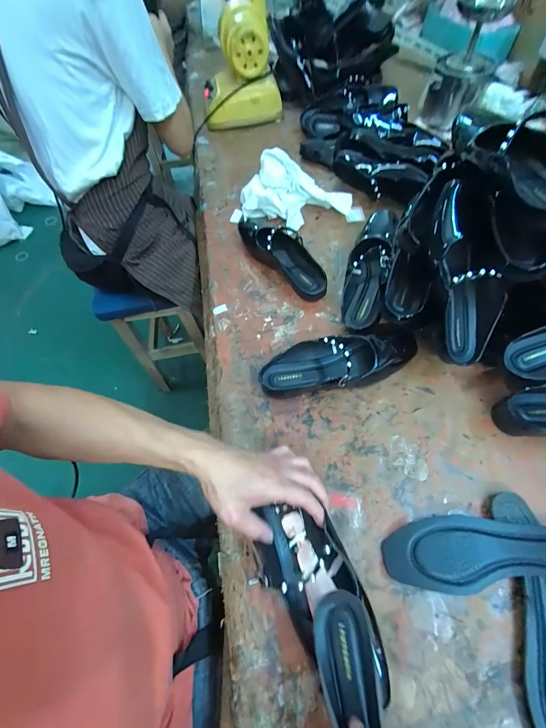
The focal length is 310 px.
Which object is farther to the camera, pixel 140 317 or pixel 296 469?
pixel 140 317

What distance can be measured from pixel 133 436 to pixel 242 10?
109.3 centimetres

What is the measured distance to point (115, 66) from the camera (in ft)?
1.750

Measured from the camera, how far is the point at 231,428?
46.0 centimetres

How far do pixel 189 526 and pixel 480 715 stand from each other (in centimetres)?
39.3

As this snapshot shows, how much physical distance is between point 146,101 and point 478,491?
32.31 inches

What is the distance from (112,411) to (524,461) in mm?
530

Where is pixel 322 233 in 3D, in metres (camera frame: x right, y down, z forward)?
(0.107, -0.277, 0.667)

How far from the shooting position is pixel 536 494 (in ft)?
1.302

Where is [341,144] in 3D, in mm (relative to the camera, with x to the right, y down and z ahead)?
(155, -497, 715)

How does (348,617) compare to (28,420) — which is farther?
(28,420)

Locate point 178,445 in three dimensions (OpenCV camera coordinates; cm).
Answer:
(-10.4, 9.0, 34.4)

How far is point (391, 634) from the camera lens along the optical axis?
13.25 inches

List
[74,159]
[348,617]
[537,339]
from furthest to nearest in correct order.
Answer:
1. [74,159]
2. [537,339]
3. [348,617]

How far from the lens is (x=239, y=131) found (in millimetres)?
927

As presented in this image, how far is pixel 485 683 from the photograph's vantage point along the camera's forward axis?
12.31 inches

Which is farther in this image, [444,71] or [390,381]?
[444,71]

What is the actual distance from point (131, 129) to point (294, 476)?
0.700m

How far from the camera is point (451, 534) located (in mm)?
367

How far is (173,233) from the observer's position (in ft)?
2.360

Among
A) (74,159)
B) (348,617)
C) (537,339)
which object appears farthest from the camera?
(74,159)

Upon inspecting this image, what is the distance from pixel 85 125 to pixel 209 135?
45.4 cm

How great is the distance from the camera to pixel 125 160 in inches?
23.72
